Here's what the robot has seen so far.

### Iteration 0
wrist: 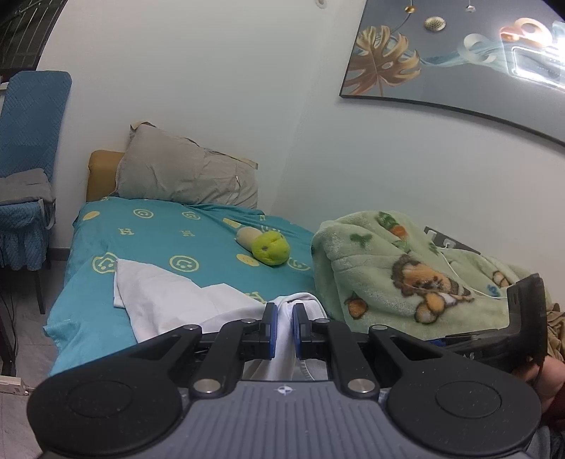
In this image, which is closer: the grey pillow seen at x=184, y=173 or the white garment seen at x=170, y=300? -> white garment
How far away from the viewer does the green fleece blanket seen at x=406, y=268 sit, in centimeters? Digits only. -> 49.1
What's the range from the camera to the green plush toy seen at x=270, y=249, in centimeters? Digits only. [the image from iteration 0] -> 79.1

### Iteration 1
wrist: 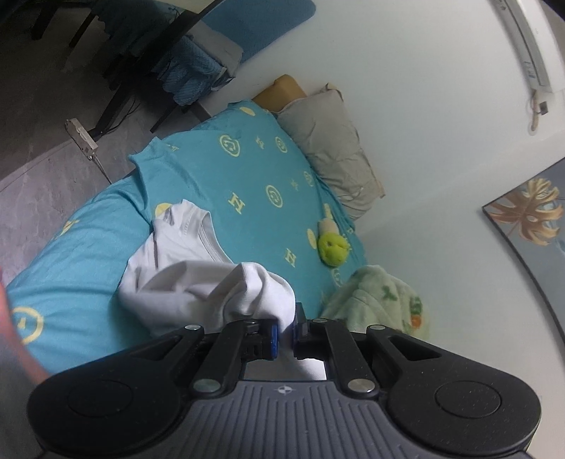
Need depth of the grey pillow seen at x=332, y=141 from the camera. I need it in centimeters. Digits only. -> 118.2
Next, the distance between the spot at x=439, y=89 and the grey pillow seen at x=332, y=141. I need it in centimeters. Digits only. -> 73.4
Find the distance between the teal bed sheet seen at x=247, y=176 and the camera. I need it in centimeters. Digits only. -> 70.2
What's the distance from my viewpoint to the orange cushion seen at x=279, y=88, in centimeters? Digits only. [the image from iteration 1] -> 110.7
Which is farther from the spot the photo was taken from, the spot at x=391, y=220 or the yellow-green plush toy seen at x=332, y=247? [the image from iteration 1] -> spot at x=391, y=220
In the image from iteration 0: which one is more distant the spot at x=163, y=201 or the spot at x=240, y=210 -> spot at x=240, y=210
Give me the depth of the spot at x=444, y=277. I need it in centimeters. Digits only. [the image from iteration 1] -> 111.6
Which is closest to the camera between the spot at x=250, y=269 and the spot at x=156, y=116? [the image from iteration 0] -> spot at x=250, y=269
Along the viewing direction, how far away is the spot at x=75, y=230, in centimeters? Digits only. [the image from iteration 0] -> 63.0
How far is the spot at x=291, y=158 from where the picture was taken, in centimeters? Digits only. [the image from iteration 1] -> 108.0
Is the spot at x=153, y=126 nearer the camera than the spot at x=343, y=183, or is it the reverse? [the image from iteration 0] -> spot at x=153, y=126
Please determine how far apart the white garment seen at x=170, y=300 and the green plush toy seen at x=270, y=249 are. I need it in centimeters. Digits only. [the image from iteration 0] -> 45.9
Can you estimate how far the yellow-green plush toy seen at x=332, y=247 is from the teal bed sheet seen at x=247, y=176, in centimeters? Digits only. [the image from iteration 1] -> 39.5
